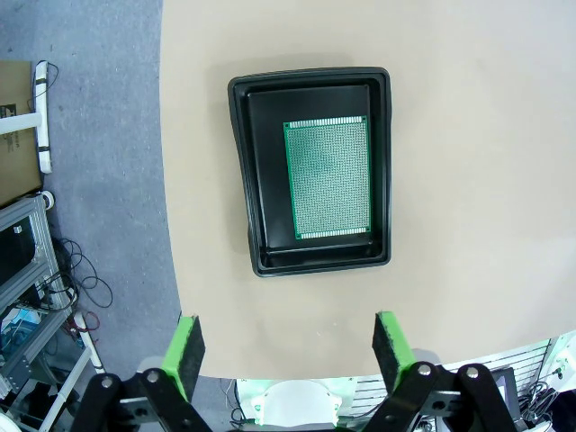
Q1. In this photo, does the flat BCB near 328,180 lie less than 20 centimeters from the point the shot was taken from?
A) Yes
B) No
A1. B

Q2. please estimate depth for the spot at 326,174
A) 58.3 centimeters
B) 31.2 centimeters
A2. B

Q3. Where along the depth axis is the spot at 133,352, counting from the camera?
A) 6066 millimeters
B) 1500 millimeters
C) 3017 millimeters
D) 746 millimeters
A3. B

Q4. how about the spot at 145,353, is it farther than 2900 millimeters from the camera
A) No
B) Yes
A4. A

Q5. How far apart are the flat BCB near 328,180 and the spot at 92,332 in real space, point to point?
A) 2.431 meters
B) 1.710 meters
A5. B

